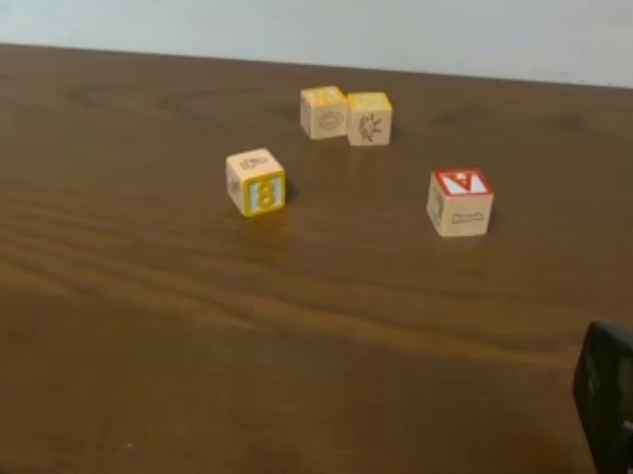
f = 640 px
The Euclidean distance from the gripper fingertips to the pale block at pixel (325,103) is 0.399 m.
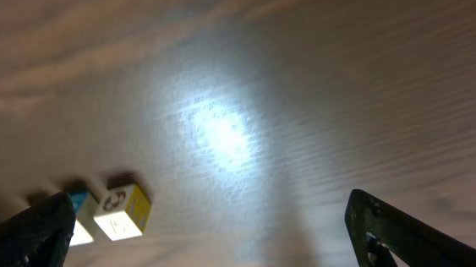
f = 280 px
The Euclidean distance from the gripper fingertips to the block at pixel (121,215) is 0.140 m.
